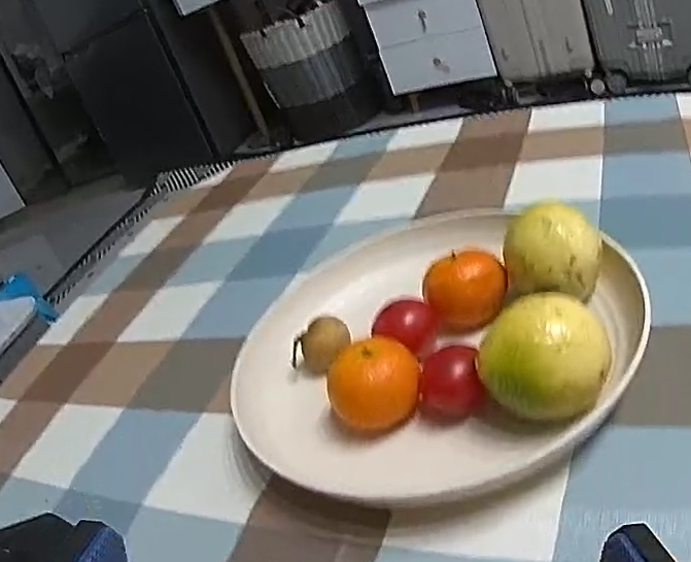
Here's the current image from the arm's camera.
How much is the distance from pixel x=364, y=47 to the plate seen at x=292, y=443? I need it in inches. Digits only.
77
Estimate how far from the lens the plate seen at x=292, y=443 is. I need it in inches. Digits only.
11
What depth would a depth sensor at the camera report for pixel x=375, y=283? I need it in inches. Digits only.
14
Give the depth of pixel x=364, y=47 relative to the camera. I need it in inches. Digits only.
80
